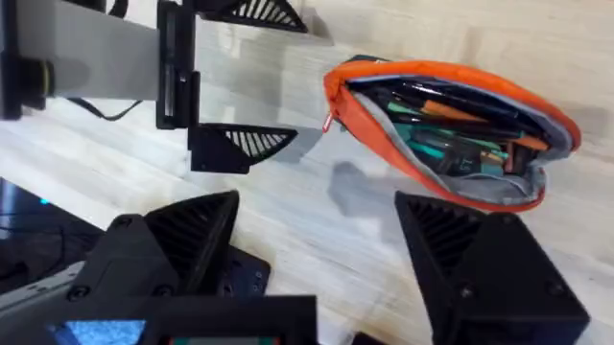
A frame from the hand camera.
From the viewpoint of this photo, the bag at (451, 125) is 33.1 cm away.
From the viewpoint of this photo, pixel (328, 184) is 41.9 cm away.
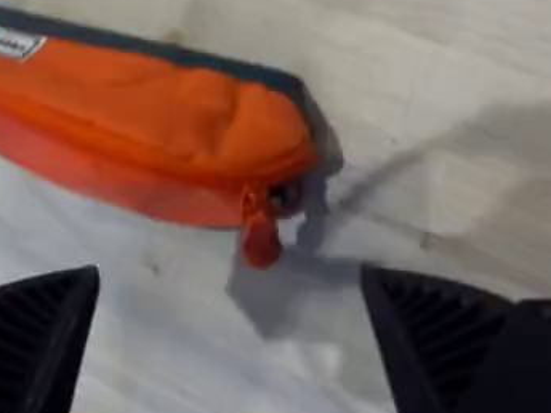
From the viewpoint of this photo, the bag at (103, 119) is 24.5 cm away.
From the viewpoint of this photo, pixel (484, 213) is 29.1 cm away.
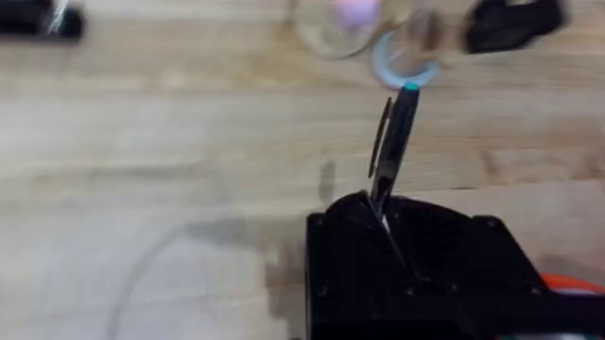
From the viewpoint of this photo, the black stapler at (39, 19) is 37.7 cm away.
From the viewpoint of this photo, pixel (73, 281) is 34.7 cm away.
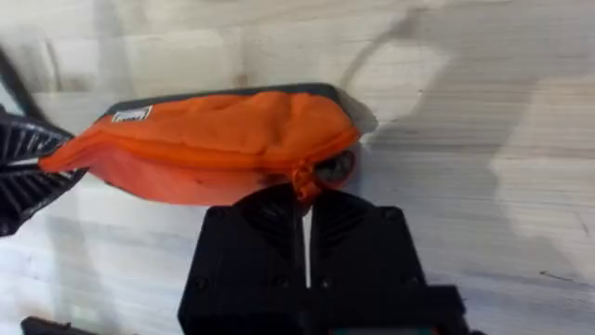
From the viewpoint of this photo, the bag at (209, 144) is 19.6 cm away.
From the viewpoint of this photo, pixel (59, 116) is 34.0 cm away.
